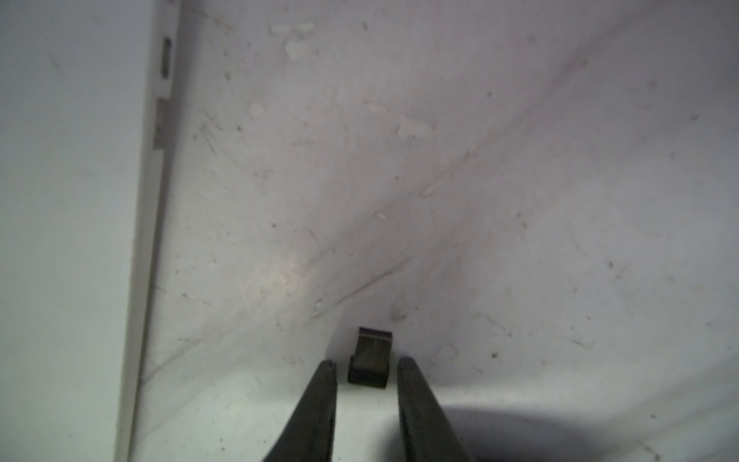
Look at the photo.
The wireless mouse receiver is roughly 1.3 centimetres across.
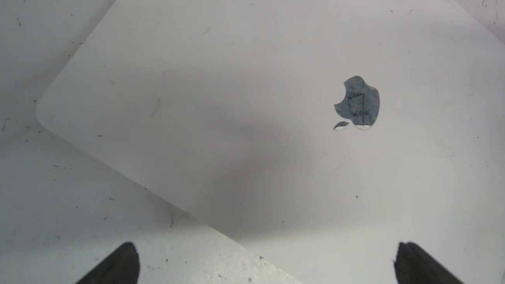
The dark apple logo is roughly 2.6 centimetres across.
